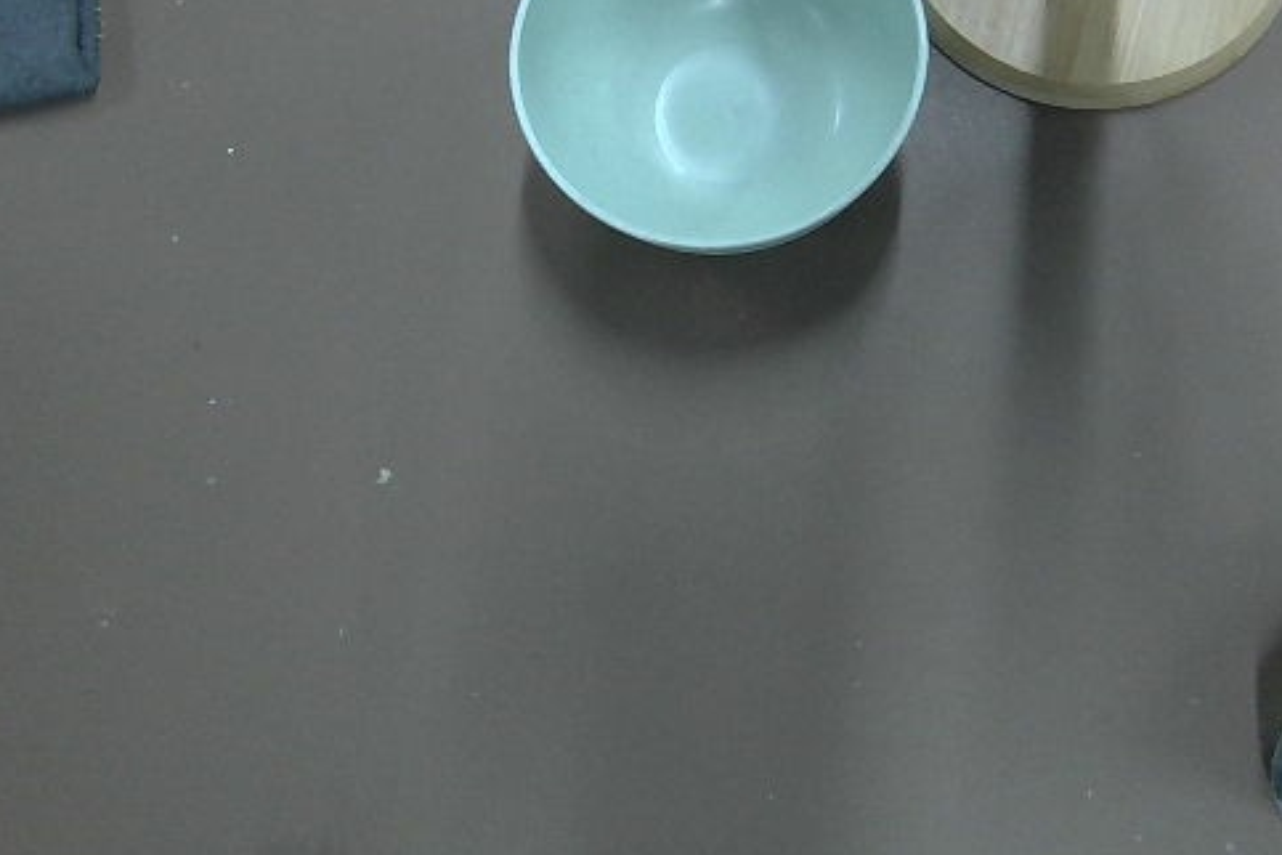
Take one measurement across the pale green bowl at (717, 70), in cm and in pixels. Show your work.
Physical span ≈ 13.2 cm
Edge pixels: (510, 58), (927, 58)
Span in pixels = 927 - 510 = 417 px
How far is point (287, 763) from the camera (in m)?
0.396
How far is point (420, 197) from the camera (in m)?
0.444
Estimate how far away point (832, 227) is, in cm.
43.1
